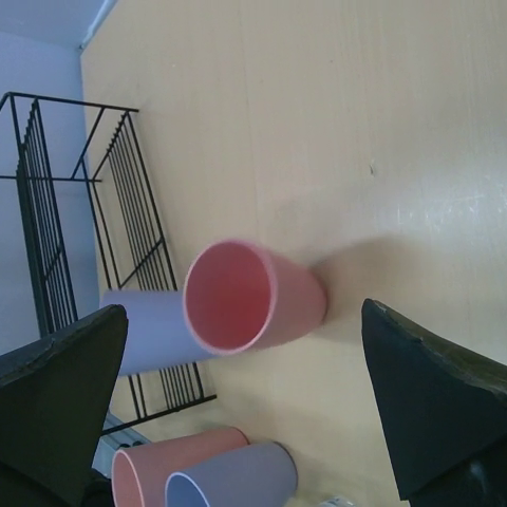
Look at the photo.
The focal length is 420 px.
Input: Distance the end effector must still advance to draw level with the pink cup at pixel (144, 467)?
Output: About 17 mm along the axis.
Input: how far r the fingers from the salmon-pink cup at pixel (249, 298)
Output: I'd put it at 201 mm.
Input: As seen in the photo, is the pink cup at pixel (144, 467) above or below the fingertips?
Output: The pink cup at pixel (144, 467) appears below the fingertips in the photo.
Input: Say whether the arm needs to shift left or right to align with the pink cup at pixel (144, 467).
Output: That's left.
